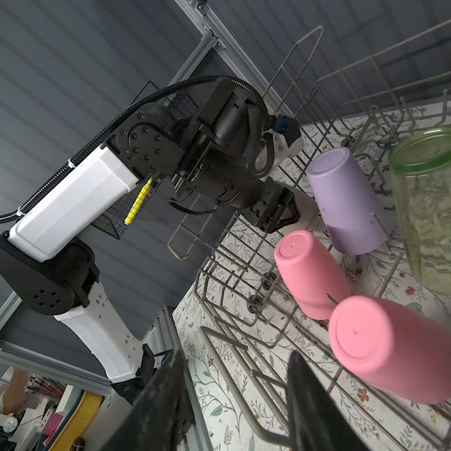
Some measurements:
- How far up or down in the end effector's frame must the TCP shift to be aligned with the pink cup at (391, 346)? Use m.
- Down by 0.075 meters.
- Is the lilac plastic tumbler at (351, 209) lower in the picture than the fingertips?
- No.
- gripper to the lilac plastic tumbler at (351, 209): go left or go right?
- Right.
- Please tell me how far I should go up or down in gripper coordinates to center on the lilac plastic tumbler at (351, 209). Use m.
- Down by 0.043 meters.
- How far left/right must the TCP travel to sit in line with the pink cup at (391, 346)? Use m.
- Right by 0.115 meters.
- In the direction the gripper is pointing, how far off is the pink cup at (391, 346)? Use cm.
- 6.9 centimeters.
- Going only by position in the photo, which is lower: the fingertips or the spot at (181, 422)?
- The spot at (181, 422).
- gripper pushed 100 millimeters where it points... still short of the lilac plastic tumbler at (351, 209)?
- Yes.
